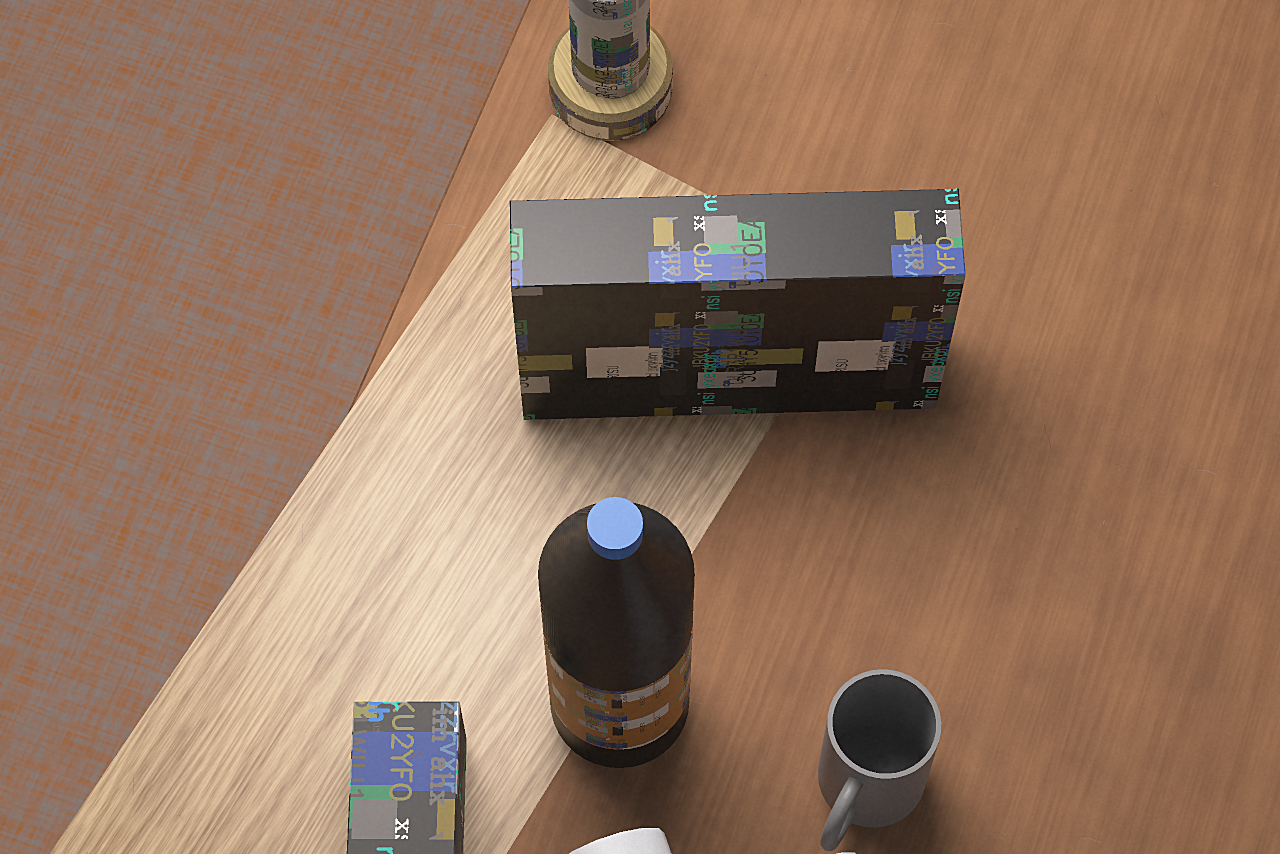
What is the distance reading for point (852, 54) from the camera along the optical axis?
2072mm

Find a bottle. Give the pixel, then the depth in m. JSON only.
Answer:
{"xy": [617, 631], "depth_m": 1.649}

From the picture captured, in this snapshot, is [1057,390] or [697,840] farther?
[1057,390]

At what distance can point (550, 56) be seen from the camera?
2034 mm

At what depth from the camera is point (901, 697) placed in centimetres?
181.3

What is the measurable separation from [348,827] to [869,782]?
0.310 m

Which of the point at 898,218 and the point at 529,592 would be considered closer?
the point at 898,218

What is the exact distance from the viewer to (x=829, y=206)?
1798mm

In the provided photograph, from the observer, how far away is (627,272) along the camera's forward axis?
1781 millimetres

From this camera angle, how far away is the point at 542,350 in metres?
1.862

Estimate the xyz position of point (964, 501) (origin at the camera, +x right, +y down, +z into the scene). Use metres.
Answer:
(0.211, 0.048, 1.941)

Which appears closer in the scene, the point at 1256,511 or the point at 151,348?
the point at 1256,511

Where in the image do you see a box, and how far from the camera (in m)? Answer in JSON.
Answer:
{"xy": [734, 302], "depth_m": 1.806}

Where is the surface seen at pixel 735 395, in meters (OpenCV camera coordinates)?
(0.062, -0.020, 1.936)

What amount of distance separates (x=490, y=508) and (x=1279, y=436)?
0.519 metres

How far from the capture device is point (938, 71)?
206.6cm

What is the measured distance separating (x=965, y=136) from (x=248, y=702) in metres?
0.621

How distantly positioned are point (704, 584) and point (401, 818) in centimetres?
26.7

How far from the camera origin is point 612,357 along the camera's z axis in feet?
6.152
